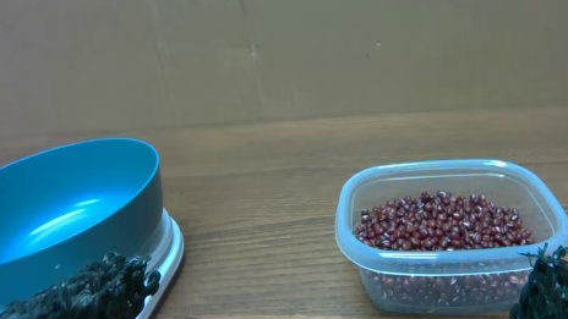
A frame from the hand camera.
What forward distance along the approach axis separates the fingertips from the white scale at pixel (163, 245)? The white scale at pixel (163, 245) is 0.196 meters ahead.
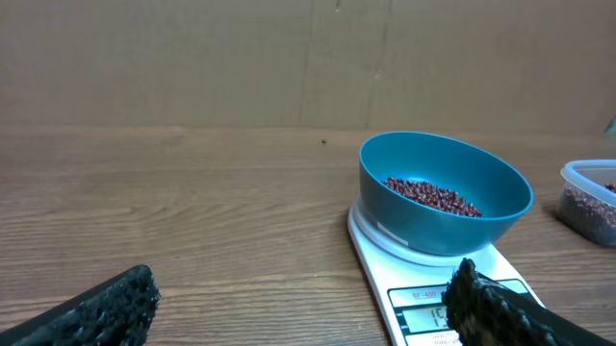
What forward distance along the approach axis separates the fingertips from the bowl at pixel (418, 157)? The bowl at pixel (418, 157) is 0.289 meters ahead.
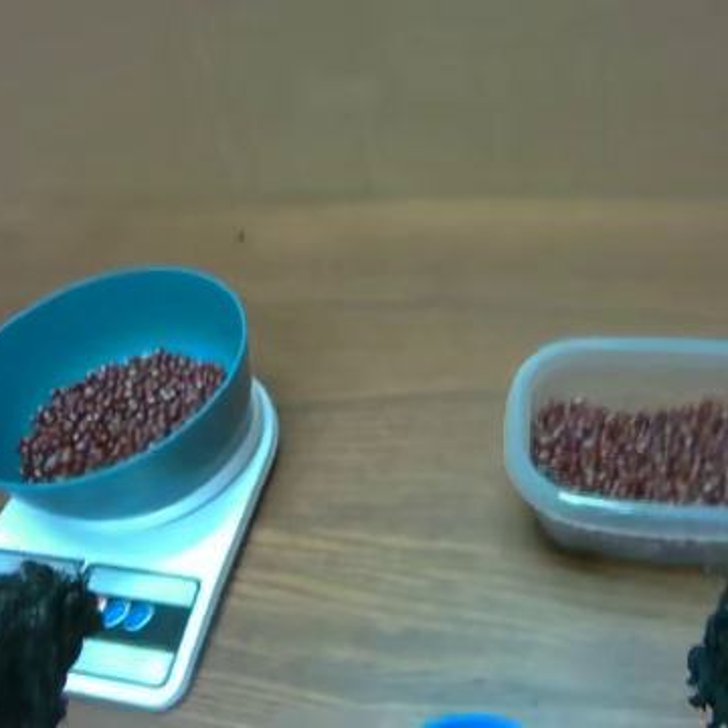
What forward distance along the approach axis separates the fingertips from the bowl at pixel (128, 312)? The bowl at pixel (128, 312) is 0.333 meters ahead.
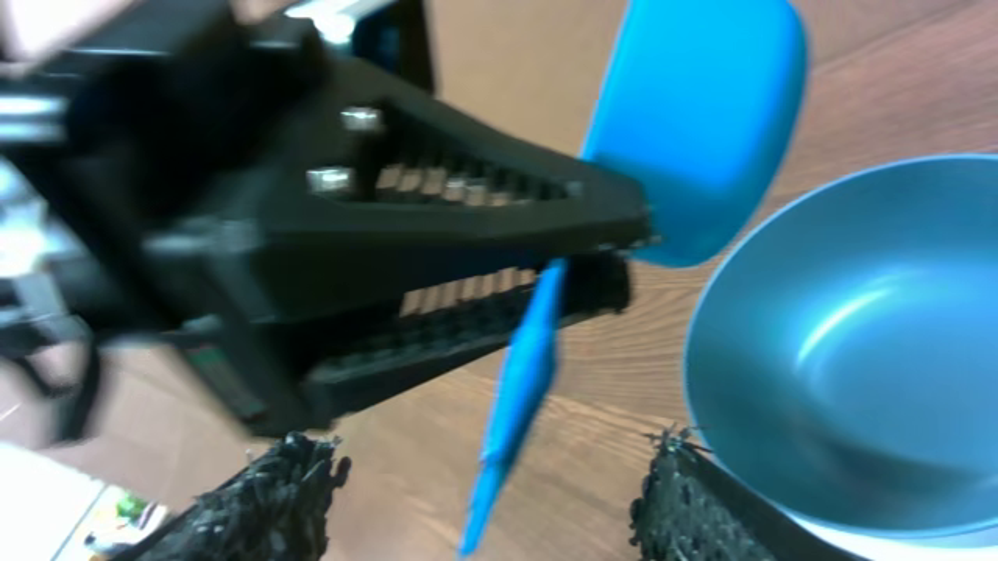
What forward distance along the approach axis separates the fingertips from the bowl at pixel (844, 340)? The bowl at pixel (844, 340) is 0.163 meters ahead.
